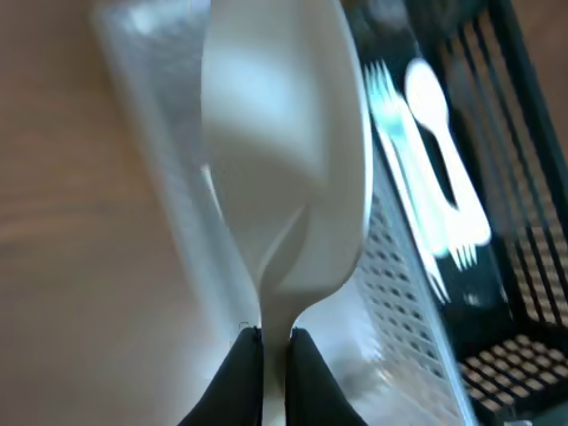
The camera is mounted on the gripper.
sensor-to-point (x=15, y=251) distance ... 28 cm
point (x=559, y=82) z-depth ... 37 cm
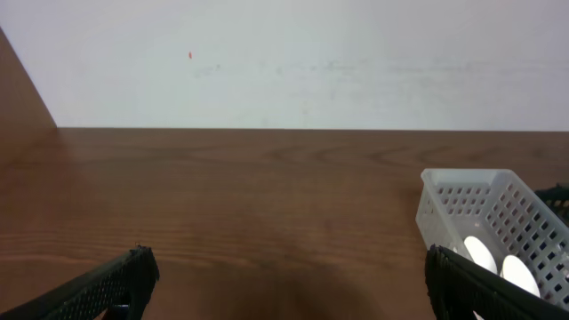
sensor-to-point (x=454, y=181) distance ... 40 cm
point (x=221, y=156) z-depth ... 57 cm
